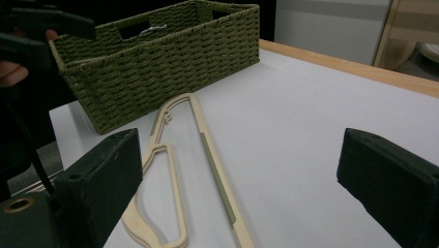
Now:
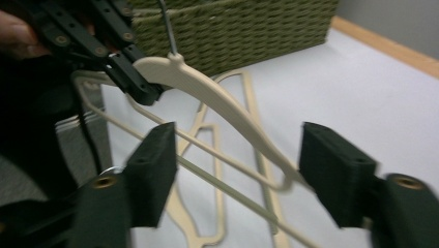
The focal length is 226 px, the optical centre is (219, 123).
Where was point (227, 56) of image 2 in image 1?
[173, 85]
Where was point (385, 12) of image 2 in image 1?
[313, 34]
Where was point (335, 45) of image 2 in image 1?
[268, 62]
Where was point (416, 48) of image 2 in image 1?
[345, 58]
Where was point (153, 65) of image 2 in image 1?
moved
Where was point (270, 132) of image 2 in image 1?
[221, 142]
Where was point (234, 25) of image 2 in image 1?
[173, 57]
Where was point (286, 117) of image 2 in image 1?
[233, 126]
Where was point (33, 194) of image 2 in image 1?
out of view
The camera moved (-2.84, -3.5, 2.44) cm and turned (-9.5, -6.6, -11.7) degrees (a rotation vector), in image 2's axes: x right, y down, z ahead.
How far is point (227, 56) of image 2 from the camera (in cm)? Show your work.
In image 1: (173, 85)
Lens distortion: small
With the camera's turn undone = (173, 85) rotated by (9.5, 6.6, 11.7) degrees = (211, 40)
Disparity in x = 211 − 227 = -16 px
Pixels from centre = 211 − 219 = -8 px
Depth = (focal length × move right − pixels from centre × move ahead) / disparity = (226 × (-2.84) − (-8) × 2.44) / (-16) = (-641.84 − (-19.52)) / (-16) = -622.32 / (-16) = 38.9 cm
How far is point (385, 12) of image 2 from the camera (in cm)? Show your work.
In image 1: (313, 34)
Lens distortion: small
With the camera's turn undone = (313, 34) rotated by (9.5, 6.6, 11.7) degrees = (378, 8)
Disparity in x = 378 − 385 = -7 px, too small to triangulate
Estimated depth ≈ 127.9 cm
